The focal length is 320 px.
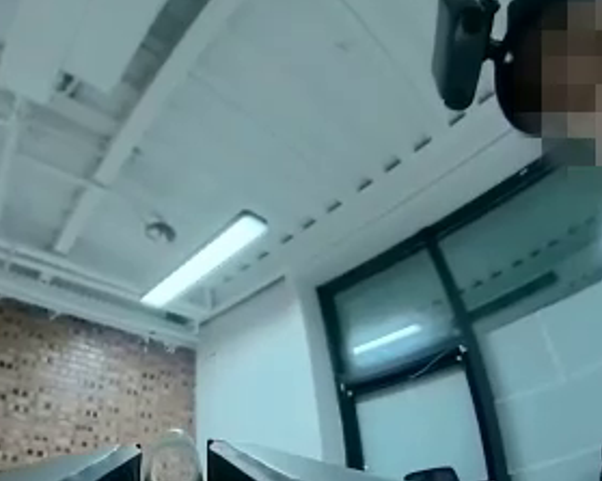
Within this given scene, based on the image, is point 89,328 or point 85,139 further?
point 89,328

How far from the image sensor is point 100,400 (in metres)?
1.995

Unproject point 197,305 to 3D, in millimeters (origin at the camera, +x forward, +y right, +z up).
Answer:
(2836, -915, -591)

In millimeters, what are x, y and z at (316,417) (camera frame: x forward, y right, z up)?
(2004, 158, -1122)

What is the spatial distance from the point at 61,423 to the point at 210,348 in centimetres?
153.2

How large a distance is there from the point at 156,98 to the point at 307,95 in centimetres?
80.1

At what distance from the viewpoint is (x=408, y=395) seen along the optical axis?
206.6 cm

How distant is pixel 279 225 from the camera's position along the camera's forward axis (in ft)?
8.307

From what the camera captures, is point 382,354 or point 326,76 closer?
point 326,76

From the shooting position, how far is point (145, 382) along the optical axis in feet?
7.927

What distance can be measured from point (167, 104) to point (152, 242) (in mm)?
1170

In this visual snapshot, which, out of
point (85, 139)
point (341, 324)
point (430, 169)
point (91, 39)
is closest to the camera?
point (91, 39)

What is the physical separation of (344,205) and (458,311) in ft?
3.375

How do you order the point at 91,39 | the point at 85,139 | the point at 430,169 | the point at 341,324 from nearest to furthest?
1. the point at 91,39
2. the point at 85,139
3. the point at 430,169
4. the point at 341,324

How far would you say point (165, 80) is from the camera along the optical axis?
4.329ft

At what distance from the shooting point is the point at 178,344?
290.3 cm

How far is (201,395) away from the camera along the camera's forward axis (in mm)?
2716

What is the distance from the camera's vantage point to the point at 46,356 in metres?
1.807

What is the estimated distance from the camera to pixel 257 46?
1495 millimetres

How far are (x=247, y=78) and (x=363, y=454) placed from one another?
2.376 m

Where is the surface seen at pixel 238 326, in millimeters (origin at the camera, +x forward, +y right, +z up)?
(2804, -522, -762)

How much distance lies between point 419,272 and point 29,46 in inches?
101.26
